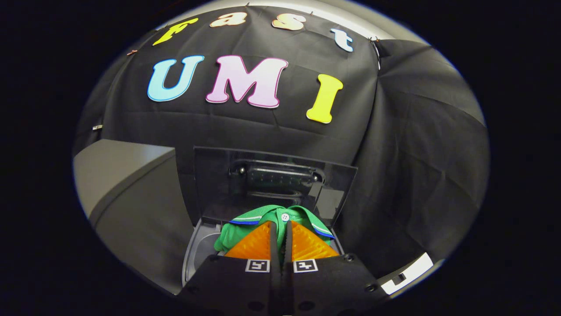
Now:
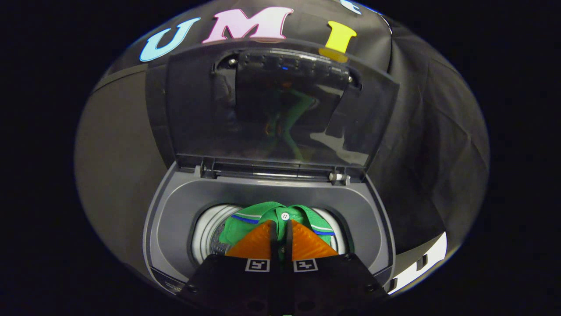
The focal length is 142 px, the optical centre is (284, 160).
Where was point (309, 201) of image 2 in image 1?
hidden
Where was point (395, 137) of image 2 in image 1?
[374, 187]
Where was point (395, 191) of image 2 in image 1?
[376, 231]
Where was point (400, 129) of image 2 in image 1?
[379, 179]
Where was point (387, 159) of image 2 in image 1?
[368, 206]
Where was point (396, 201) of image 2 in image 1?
[378, 240]
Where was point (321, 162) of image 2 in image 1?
hidden
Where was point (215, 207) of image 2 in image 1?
hidden
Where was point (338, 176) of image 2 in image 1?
hidden
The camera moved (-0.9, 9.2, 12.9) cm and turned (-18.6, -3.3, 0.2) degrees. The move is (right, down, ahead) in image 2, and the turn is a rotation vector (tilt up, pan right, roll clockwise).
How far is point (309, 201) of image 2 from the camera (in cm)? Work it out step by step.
Match in image 1: hidden, so can't triangulate
Estimated depth ≈ 23.5 cm
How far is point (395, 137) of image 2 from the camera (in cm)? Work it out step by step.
Match in image 1: (374, 187)
Lens distortion: too large to triangulate
Estimated depth ≈ 57.6 cm
